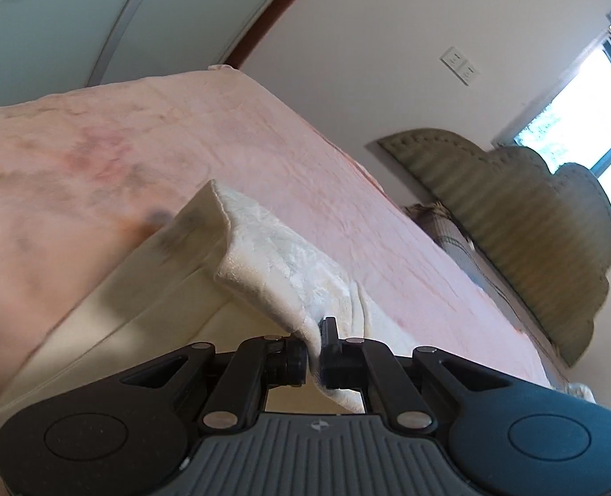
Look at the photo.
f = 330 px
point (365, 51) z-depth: 47.8 inches
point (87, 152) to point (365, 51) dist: 52.2 inches
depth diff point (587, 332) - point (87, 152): 50.9 inches
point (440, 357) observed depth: 3.6 inches
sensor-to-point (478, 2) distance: 39.0 inches
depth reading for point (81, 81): 23.1 inches
